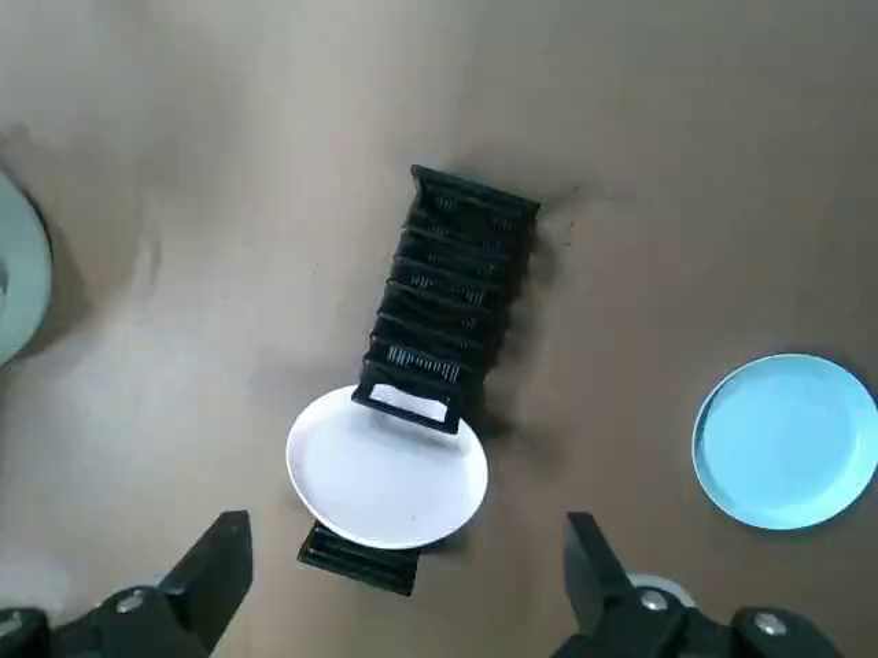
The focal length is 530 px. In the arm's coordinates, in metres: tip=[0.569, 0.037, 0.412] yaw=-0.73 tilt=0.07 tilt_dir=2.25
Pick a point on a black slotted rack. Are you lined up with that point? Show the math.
Black slotted rack: at (453, 274)
Spot straight below the gripper: (458, 347)
Offset right in the picture ≈ -0.005 m
Offset up in the picture ≈ 0.070 m
Picture right, in the arm's axes = (cos(yaw), sin(yaw)) = (cos(-0.73), sin(-0.73)) = (0.745, -0.667)
Picture up, in the arm's axes = (-sin(yaw), cos(yaw)) = (0.667, 0.745)
Move = offset right × picture right + offset up × picture up = -0.005 × (0.745, -0.667) + 0.070 × (0.667, 0.745) = (0.043, 0.055) m
New position = tip + move = (0.569, 0.037) + (0.043, 0.055) = (0.612, 0.092) m
Length of the move = √(0.043² + 0.055²) = 0.070 m
Lined up (within 0.02 m)? 0.070 ≥ 0.02, so no
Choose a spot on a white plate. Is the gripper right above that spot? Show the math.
White plate: at (387, 468)
Spot straight below the gripper: (458, 347)
Offset right in the picture ≈ -0.066 m
Offset up in the picture ≈ -0.110 m
Picture right, in the arm's axes = (cos(yaw), sin(yaw)) = (cos(-0.73), sin(-0.73)) = (0.745, -0.667)
Picture up, in the arm's axes = (-sin(yaw), cos(yaw)) = (0.667, 0.745)
Move = offset right × picture right + offset up × picture up = -0.066 × (0.745, -0.667) + (-0.110) × (0.667, 0.745) = (-0.123, -0.038) m
New position = tip + move = (0.569, 0.037) + (-0.123, -0.038) = (0.446, -0.001) m
Length of the move = √((-0.123)² + (-0.038)²) = 0.129 m
Lined up (within 0.02 m)? 0.129 ≥ 0.02, so no
